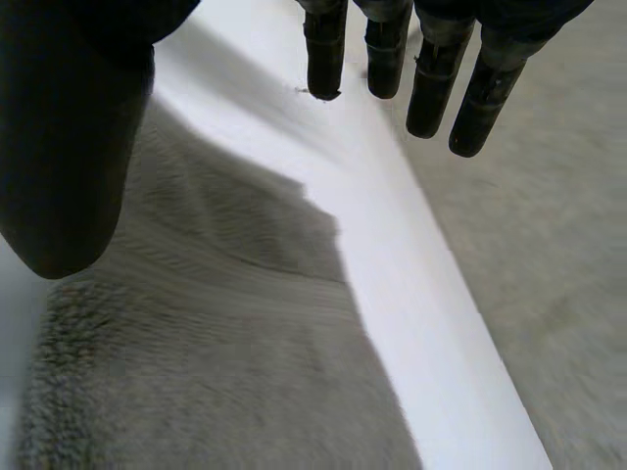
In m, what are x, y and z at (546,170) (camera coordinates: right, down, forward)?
(0.367, -0.095, 0.595)

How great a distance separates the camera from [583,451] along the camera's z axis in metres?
0.506

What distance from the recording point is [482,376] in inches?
19.20

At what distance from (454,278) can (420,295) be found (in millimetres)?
168

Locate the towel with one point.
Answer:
(196, 392)

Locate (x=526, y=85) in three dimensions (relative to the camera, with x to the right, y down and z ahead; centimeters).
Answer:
(36.0, -24.4, 63.7)

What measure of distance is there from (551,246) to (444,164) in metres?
0.228

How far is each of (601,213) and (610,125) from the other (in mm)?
130

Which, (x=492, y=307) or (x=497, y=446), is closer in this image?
(x=497, y=446)

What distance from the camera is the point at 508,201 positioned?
0.622m

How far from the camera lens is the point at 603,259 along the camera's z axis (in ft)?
1.735

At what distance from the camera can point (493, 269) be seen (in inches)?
24.34

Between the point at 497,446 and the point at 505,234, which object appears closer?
the point at 497,446

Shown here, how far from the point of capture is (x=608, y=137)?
1.808ft

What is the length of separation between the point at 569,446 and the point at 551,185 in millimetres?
368

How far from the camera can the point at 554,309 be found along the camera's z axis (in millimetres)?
556

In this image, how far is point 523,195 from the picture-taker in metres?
0.610

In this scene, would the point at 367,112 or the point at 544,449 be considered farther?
the point at 367,112
